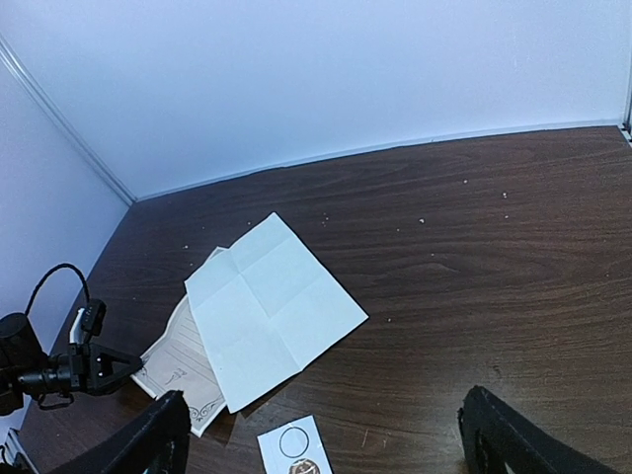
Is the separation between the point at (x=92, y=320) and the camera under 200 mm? nope
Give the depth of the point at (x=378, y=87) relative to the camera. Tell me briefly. It's roughly 473 mm from the lens.
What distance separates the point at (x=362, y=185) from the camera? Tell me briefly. Close to 492 mm.
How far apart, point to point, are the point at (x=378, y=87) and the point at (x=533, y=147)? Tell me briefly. roughly 248 mm
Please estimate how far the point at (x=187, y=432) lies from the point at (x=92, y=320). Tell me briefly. Somewhere around 437 mm.
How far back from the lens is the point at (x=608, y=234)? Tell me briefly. The camera is 279 mm from the point at (x=608, y=234).
